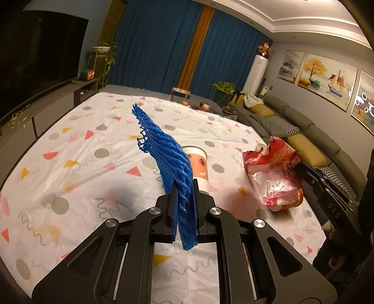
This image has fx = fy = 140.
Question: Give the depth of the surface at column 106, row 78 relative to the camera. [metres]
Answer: 2.61 metres

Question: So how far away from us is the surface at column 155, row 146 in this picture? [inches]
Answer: 5 inches

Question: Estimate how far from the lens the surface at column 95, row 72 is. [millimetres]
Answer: 1634 millimetres

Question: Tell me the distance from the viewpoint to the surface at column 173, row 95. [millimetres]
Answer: 1701 millimetres

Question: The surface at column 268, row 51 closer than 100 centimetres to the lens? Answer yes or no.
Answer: no

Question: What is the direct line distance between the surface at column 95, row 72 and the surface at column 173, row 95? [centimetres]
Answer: 135 centimetres

